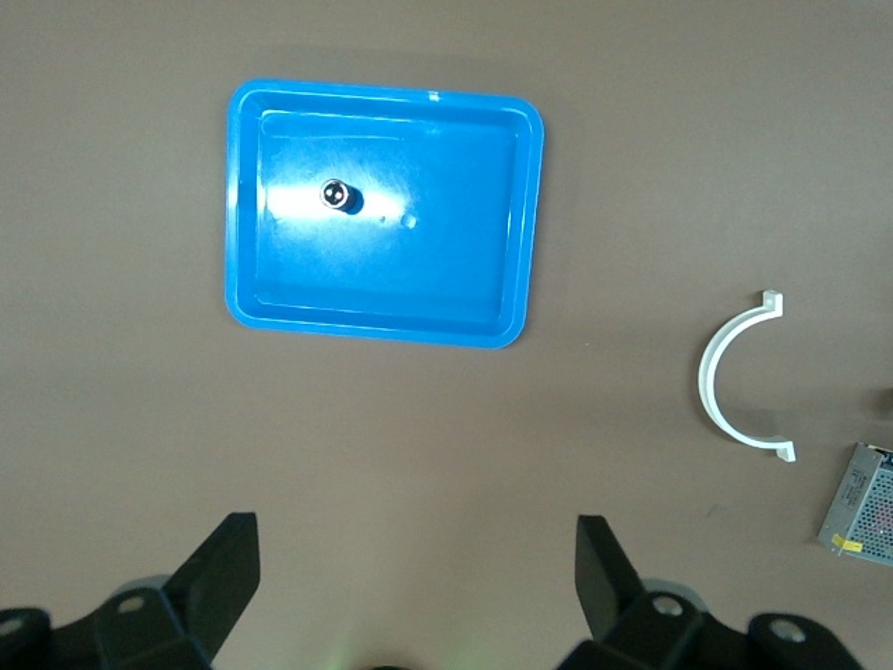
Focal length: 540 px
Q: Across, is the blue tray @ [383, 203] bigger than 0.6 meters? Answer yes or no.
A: No.
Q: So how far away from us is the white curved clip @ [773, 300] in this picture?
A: 0.585 meters.
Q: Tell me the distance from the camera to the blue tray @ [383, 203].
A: 0.600 meters.
